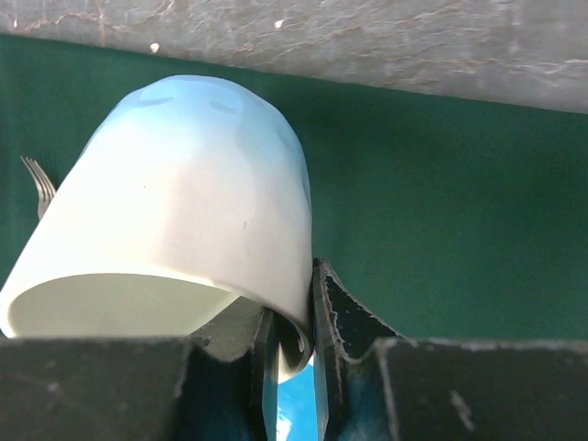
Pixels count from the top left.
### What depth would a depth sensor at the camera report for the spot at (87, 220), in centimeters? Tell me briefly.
9.6 centimetres.

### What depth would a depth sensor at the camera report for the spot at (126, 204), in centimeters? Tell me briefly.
9.7 centimetres.

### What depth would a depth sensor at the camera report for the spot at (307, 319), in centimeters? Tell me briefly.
11.3 centimetres.

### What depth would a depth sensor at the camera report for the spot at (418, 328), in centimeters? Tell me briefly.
22.1 centimetres.

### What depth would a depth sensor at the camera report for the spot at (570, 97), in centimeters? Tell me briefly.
18.0 centimetres.

